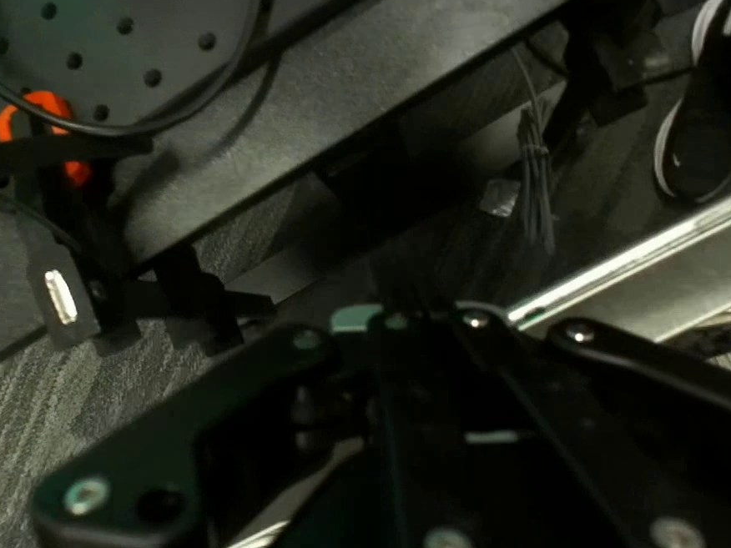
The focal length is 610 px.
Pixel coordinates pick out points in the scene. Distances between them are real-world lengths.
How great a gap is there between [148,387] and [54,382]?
0.168 metres

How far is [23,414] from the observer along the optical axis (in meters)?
0.983

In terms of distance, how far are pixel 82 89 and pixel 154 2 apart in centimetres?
4.8

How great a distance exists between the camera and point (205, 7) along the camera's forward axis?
0.248 meters

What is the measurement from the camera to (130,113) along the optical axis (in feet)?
0.819

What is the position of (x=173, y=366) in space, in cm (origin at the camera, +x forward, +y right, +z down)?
(95.9, -30.9, 14.9)

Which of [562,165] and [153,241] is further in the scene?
[562,165]

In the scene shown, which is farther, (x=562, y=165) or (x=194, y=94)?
(x=562, y=165)

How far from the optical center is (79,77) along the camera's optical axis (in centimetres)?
25.4

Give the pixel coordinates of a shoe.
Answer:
(718, 111)

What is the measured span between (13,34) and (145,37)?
65 mm

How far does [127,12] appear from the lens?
25.3cm

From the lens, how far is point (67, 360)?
0.977 m

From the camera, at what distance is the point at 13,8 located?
0.262m

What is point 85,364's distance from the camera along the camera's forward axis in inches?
38.35

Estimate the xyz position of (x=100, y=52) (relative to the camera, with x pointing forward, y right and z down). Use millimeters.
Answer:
(254, -113, -95)
